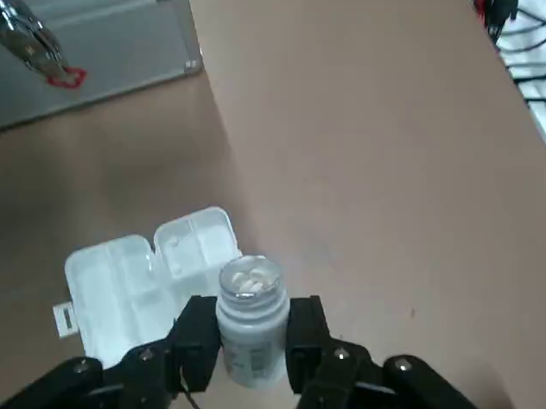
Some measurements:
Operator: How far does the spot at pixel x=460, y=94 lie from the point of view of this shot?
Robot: 0.386 meters
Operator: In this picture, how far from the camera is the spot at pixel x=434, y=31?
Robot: 0.400 meters
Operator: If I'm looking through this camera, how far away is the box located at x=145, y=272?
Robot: 0.313 meters
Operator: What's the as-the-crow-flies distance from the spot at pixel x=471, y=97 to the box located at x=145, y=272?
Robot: 0.406 meters
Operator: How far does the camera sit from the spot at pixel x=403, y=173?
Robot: 0.363 meters
